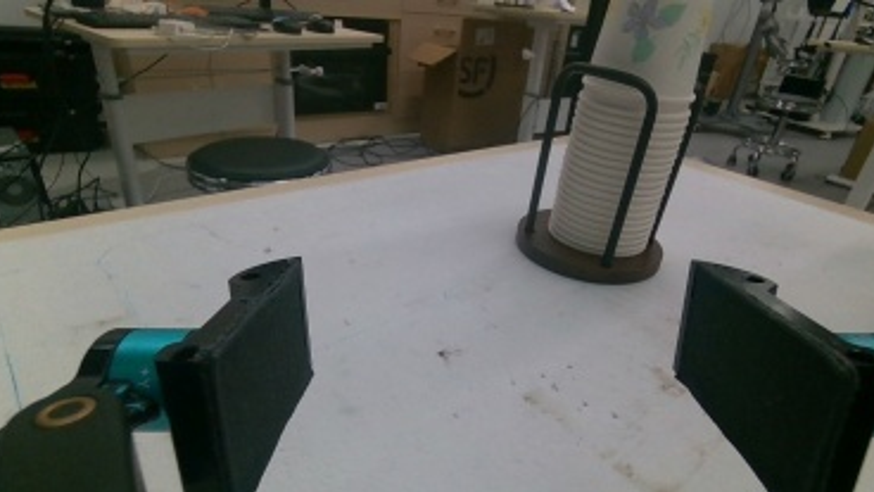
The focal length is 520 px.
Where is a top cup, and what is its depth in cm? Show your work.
Position in the image: (651, 41)
Endpoints: (603, 27), (701, 53)
Size in the image = √((701 − 603)² + (53 − 27)²) = 101 px
Real size ≈ 6.0 cm
Distance from the camera = focal length × real size ÷ size in the image = 520 × 6.0 ÷ 101 = 30.9 cm
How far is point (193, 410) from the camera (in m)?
0.07
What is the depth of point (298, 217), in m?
0.40
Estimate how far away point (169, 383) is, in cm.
6.8
